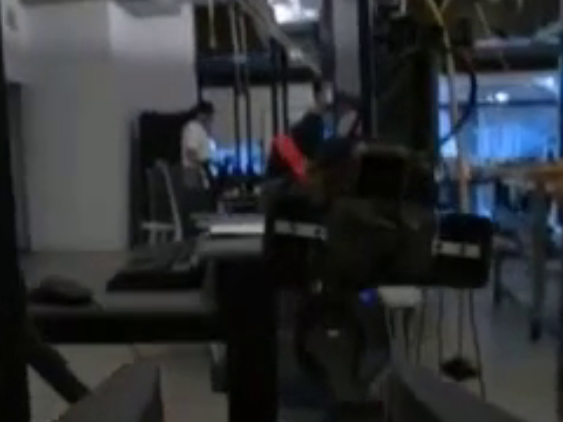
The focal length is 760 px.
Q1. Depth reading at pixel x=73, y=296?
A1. 110.9 cm

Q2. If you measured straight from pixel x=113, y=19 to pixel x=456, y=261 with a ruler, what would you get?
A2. 533.3 cm

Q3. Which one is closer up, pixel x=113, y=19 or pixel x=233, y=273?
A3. pixel x=233, y=273

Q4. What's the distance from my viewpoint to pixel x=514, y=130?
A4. 570.2 cm

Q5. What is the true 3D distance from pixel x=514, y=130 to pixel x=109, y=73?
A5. 296.0 cm

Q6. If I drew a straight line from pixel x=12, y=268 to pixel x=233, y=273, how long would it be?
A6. 42.2 cm

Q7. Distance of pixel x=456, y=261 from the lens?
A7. 67.0 cm

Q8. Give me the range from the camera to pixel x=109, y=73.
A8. 561.2 cm

